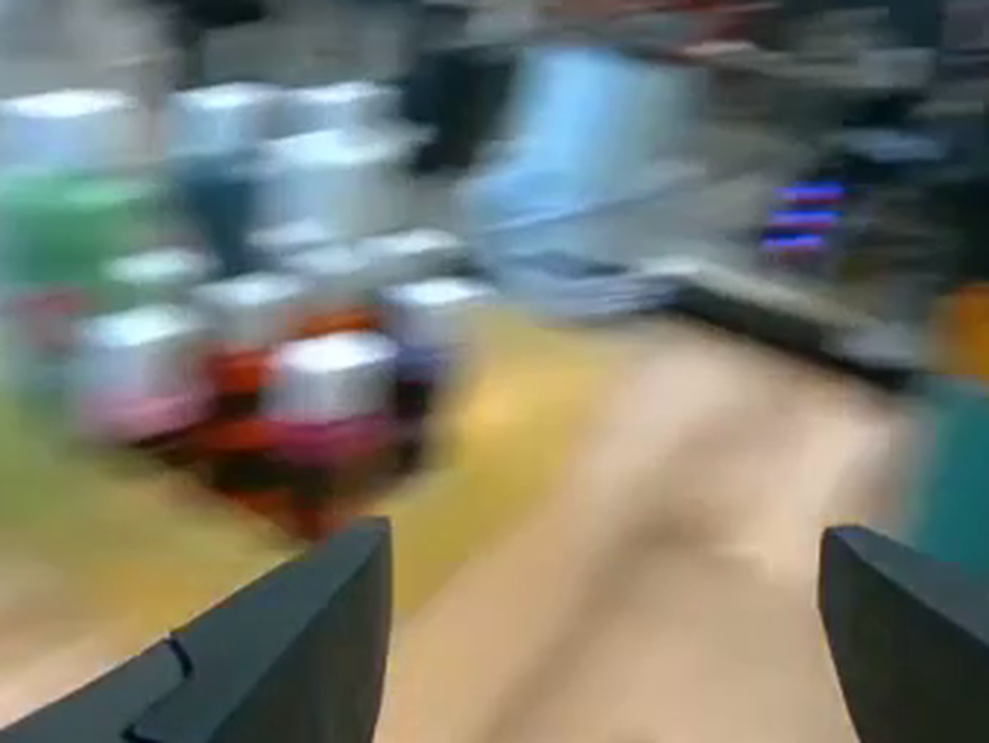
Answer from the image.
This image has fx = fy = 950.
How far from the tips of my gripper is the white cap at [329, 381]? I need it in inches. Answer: 9.7 inches
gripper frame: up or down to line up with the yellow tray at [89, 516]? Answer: down
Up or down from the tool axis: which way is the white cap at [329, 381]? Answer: down
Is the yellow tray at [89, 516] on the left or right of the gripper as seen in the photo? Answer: left
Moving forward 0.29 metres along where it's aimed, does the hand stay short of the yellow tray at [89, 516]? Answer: no
